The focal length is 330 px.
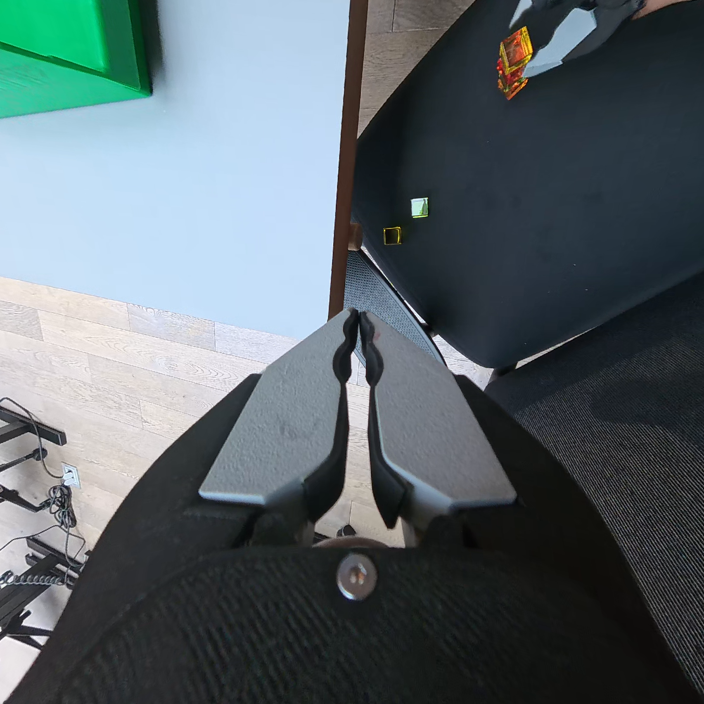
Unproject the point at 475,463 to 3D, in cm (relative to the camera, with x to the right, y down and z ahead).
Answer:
(2.7, 2.3, 7.1)

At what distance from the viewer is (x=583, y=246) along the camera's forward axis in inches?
18.12

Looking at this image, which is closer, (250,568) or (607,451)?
(250,568)

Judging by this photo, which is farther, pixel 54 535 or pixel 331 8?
pixel 54 535

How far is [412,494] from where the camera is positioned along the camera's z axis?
0.224 ft

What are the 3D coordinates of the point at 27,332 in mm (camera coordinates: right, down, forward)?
(-1642, -104, 1736)

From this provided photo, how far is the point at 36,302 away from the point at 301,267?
2018 mm

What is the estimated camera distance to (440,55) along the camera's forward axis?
44.3cm

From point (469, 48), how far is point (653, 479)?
1.761 ft

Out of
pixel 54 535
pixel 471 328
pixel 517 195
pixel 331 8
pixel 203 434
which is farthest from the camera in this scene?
pixel 54 535

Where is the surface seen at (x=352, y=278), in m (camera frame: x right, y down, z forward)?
(0.001, -0.093, 0.413)

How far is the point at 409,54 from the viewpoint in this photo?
82.4cm

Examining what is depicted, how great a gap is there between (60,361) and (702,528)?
2.26 meters

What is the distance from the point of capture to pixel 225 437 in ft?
0.26

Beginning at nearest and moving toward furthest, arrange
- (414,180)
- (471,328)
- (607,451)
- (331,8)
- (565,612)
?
(565,612) → (331,8) → (607,451) → (414,180) → (471,328)

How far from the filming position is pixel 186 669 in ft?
0.14

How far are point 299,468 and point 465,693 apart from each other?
0.04 m

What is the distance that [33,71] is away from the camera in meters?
0.21

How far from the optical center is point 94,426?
1782 mm

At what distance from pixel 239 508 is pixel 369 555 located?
27mm

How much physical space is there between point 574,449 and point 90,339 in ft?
6.28

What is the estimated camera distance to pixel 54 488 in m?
2.02

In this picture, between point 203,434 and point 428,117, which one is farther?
point 428,117
